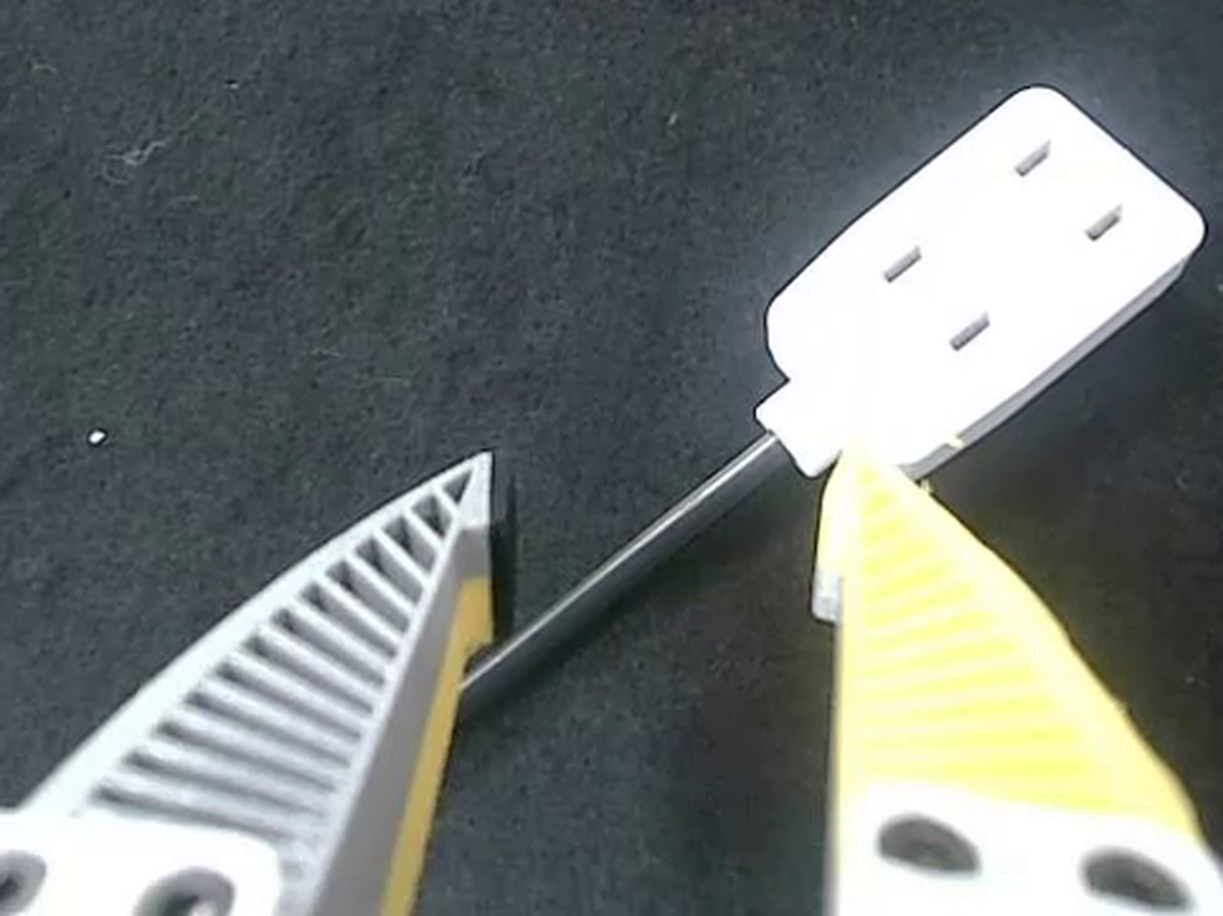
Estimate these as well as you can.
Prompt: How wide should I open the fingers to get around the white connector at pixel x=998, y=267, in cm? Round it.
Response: approximately 3 cm

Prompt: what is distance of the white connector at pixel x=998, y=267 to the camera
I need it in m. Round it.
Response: approximately 0.14 m

